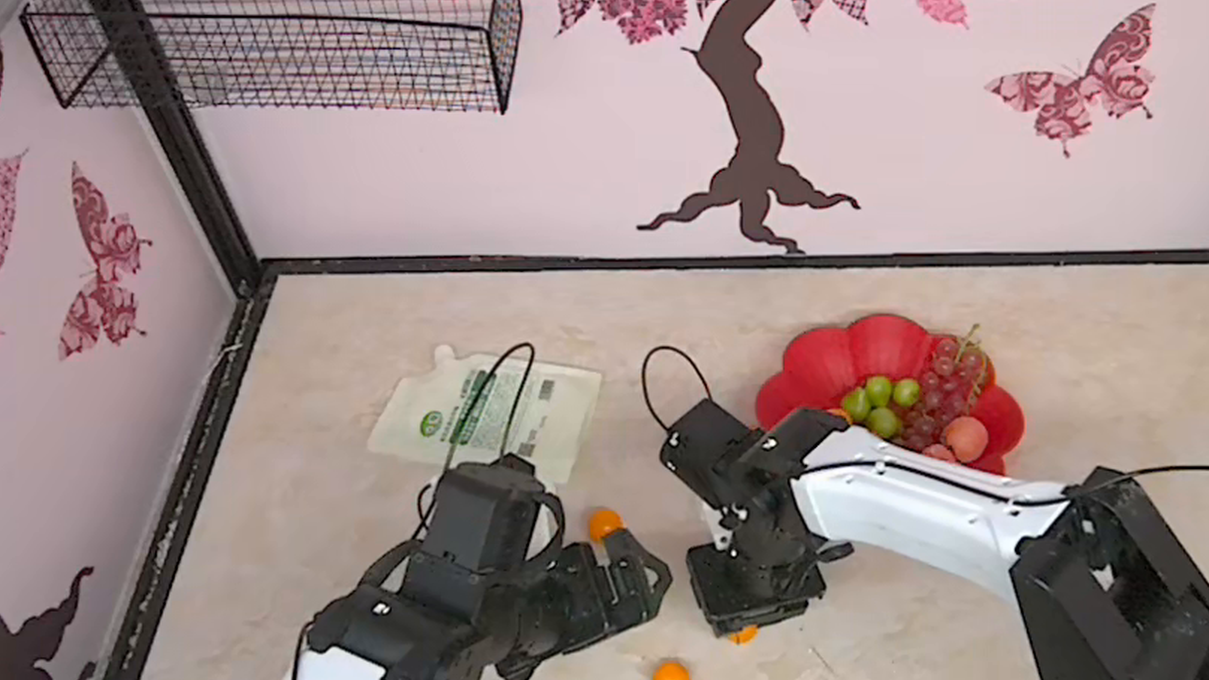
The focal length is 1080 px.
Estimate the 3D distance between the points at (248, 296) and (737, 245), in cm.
56.7
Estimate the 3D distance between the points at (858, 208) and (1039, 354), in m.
0.261
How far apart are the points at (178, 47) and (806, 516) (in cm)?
79.8
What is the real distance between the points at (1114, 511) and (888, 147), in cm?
68.6
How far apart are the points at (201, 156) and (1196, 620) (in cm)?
102.1
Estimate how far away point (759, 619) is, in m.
0.866
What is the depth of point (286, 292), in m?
1.228
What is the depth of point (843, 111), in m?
1.146
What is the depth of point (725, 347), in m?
1.155
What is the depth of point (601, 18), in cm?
104.7
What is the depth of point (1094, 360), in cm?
114.7
